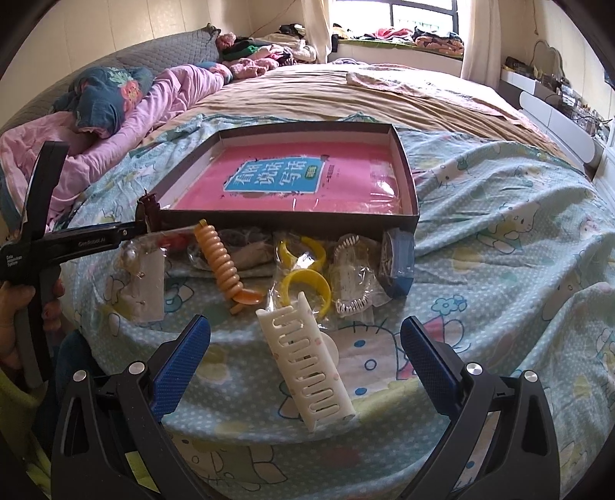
Query: Camera distance of the card located at (148,287) (mm)? A rough figure will do.
Result: 177 mm
Query: How far away from the viewer does the white comb clip located at (308,369) sit (mm)? A rough figure will do.
Result: 109 mm
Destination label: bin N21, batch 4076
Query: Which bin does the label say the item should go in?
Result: Bin N21
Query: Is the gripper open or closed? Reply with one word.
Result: Open
Query: So how far away from us is the point at (481,110) in this picture (mm)? A rough figure will do.
Result: 497 mm
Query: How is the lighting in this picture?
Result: Bright daylight from a window
Query: Which is closer to where the photo was taken from, the point at (157,310) or the spot located at (151,210)?
Result: the point at (157,310)
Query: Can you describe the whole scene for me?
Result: A bed with a patterned blue sheet holds an open box with a pink inside, and several small items, some in clear plastic, lie in front of it. Pillows and a pink blanket are on the left, with piles of clothes and a window behind. A hand holding another black device reaches in from the left, and the gripper's two fingers are at the bottom.
